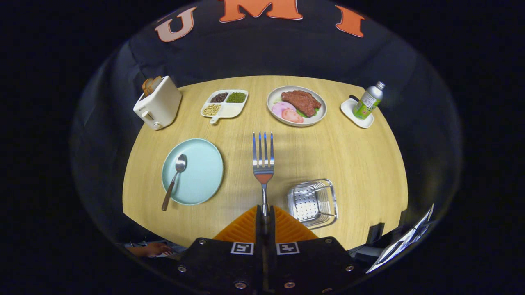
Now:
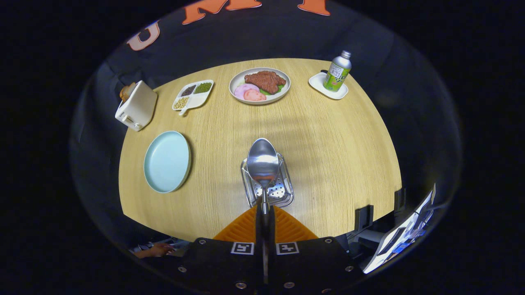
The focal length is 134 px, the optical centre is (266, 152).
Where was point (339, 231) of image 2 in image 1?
[354, 244]
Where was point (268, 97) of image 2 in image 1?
[305, 120]
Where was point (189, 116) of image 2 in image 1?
[221, 126]
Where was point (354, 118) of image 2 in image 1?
[376, 146]
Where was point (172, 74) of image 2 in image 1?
[198, 77]
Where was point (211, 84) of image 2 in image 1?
[245, 95]
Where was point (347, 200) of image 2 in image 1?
[365, 218]
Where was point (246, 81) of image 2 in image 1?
[283, 99]
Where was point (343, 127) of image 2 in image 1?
[367, 154]
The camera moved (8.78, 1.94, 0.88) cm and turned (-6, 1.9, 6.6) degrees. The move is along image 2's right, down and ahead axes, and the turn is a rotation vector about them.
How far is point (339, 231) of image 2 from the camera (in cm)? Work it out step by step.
Same point in image 1: (354, 244)
Lens distortion: too large to triangulate
Estimated depth ~ 25.6 cm
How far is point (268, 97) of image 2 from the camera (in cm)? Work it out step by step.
Same point in image 1: (305, 120)
Lens distortion: too large to triangulate
Estimated depth ~ 38.6 cm
